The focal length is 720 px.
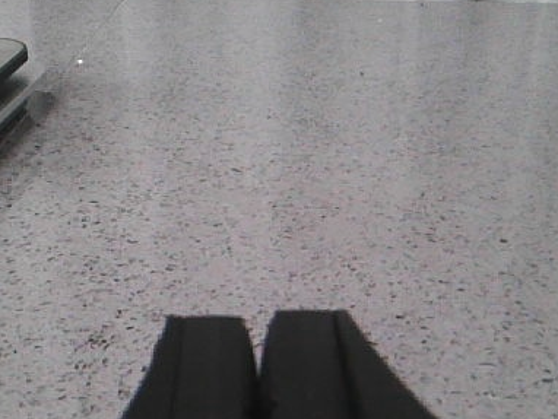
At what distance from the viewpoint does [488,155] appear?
38.6cm

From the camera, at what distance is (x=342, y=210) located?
32.9 centimetres

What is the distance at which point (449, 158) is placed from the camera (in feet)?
1.249

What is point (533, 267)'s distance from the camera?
0.971 ft

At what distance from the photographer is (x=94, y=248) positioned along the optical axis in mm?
293

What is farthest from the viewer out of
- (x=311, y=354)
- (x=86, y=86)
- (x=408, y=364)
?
(x=86, y=86)

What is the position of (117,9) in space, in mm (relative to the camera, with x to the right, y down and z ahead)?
(-142, -176, 620)

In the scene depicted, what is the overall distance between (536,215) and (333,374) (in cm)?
26.3

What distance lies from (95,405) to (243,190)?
0.475ft

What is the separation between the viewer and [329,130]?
40.7 centimetres

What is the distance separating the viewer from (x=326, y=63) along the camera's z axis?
1.673 feet

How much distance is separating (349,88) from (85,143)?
7.04 inches

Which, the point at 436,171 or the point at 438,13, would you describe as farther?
the point at 438,13

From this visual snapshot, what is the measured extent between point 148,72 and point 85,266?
0.232 m

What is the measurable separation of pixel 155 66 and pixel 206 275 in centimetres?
25.2

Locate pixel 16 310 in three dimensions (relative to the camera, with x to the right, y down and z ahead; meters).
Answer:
(-0.094, 0.036, 0.257)

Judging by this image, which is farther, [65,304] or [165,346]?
[65,304]

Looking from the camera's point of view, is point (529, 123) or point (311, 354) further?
point (529, 123)

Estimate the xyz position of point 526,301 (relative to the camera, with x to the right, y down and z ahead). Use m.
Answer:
(0.092, 0.034, 0.276)

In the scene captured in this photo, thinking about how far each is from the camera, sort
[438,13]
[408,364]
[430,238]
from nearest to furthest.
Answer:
[408,364]
[430,238]
[438,13]

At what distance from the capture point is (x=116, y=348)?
243mm

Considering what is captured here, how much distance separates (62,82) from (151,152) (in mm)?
125

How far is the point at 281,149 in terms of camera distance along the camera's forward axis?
384 millimetres
